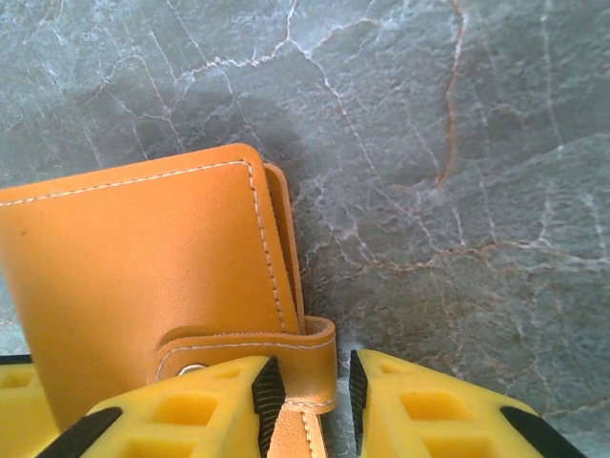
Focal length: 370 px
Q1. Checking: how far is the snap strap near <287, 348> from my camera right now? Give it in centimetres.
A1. 8.5 cm or so.

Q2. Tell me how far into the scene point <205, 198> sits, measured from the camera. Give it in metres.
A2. 0.080 m, roughly.

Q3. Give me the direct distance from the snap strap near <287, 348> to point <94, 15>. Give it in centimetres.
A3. It's about 10.0 cm.

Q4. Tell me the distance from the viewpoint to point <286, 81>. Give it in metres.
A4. 0.081 m.

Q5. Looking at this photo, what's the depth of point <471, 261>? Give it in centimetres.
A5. I'd estimate 7.6 cm.

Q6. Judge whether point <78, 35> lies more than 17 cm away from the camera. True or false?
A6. false

